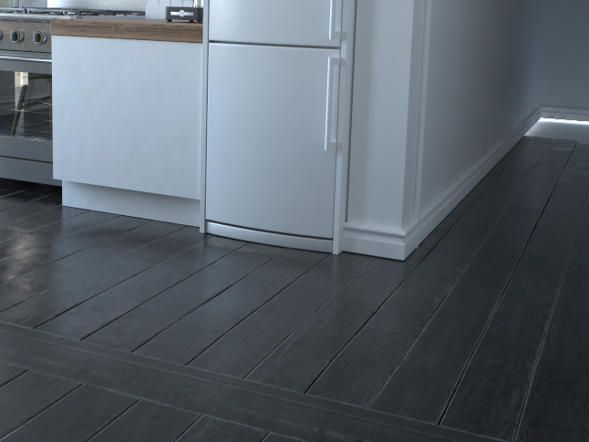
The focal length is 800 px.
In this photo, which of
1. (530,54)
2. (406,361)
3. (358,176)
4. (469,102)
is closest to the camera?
(406,361)

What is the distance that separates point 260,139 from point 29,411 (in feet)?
5.08

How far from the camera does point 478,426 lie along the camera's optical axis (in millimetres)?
1976

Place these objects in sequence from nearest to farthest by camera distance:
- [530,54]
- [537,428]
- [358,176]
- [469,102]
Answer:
[537,428] < [358,176] < [469,102] < [530,54]

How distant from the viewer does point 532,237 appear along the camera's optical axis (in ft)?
11.7

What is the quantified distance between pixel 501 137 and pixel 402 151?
2.54 m

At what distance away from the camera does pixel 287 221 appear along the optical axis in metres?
3.25

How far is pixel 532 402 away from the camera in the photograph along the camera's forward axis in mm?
2104

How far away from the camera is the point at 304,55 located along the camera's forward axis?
306 cm

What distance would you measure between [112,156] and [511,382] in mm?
2054

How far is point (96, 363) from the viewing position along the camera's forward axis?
2211 millimetres

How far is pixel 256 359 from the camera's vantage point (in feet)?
7.48

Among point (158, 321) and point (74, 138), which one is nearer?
point (158, 321)

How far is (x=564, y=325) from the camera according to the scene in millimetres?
2595

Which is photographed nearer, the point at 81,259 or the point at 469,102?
the point at 81,259

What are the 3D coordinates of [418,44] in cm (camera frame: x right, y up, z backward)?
(49, 69, -308)

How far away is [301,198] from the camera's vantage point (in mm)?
3208

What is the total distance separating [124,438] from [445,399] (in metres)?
0.80

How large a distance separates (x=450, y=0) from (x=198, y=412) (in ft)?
7.51

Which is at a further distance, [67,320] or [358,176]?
[358,176]

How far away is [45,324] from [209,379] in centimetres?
62

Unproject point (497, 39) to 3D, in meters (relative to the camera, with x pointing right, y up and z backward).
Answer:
(1.23, 1.10, -4.81)

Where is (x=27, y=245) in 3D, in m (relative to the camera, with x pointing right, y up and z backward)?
(-1.05, -0.09, -3.20)
